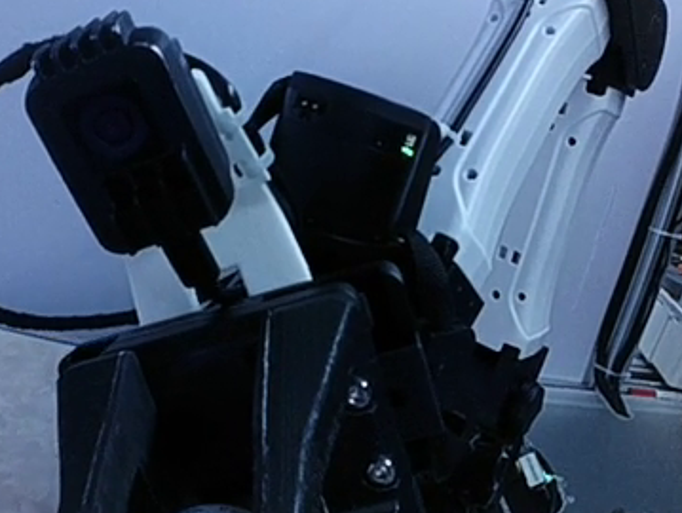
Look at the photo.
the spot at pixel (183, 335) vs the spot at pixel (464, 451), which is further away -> spot at pixel (464, 451)
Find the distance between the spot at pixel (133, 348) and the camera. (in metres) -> 0.163
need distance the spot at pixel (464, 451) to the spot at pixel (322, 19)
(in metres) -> 0.402
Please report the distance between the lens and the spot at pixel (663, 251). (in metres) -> 0.705
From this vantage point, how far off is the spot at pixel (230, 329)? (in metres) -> 0.161
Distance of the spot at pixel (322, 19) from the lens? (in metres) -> 0.604
